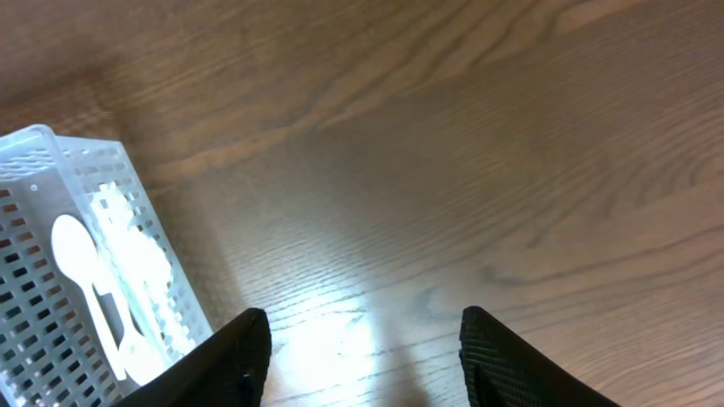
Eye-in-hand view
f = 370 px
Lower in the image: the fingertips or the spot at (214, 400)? The spot at (214, 400)
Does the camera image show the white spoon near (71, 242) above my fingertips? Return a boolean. True
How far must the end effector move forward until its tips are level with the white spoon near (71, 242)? 21.6 cm
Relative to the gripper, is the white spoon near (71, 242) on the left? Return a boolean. True
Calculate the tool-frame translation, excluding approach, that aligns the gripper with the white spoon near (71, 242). Left: 26.6 cm, then down: 10.3 cm
